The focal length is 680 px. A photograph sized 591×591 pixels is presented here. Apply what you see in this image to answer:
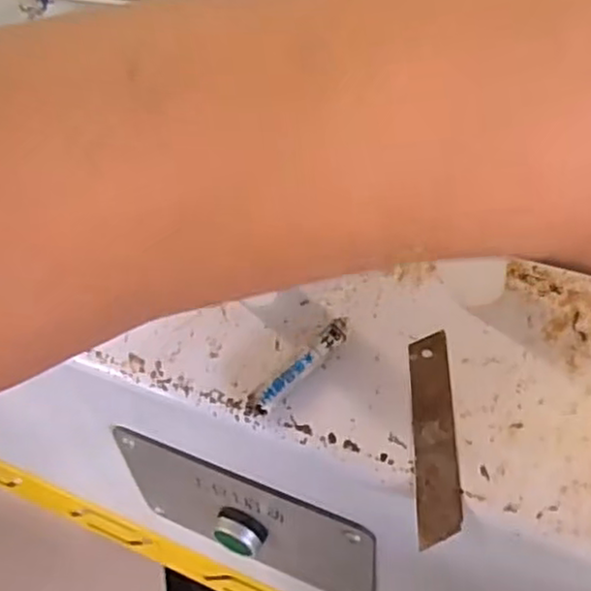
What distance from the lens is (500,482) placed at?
271 millimetres

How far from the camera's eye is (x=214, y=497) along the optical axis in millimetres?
361

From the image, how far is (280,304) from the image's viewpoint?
1.127 ft

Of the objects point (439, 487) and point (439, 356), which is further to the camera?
point (439, 356)

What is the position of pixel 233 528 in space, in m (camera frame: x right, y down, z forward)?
(-0.032, 0.122, 0.360)

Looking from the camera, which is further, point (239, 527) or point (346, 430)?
point (239, 527)

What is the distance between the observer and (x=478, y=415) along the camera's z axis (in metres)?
0.292

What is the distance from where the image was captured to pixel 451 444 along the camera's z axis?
11.16 inches

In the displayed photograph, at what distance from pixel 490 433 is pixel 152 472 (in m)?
0.192

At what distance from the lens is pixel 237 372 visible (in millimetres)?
318

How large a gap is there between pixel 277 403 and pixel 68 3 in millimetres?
1800

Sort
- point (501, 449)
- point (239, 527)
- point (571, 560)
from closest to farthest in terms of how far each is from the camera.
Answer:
point (571, 560) < point (501, 449) < point (239, 527)

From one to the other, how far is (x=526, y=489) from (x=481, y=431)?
29 millimetres

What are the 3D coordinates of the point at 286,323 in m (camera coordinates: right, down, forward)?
(-0.005, 0.014, 0.335)

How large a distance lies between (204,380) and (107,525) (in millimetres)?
259

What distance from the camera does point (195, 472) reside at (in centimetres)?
35.3

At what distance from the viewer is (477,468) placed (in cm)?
27.5

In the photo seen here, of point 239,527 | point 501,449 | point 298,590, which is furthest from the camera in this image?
point 298,590

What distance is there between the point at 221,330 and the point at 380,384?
8.2 cm

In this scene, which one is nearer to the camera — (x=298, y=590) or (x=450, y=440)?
(x=450, y=440)

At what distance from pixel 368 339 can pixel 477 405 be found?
5.8 centimetres

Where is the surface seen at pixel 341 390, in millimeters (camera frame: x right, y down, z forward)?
(21, 43, 306)

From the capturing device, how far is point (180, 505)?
0.390 metres
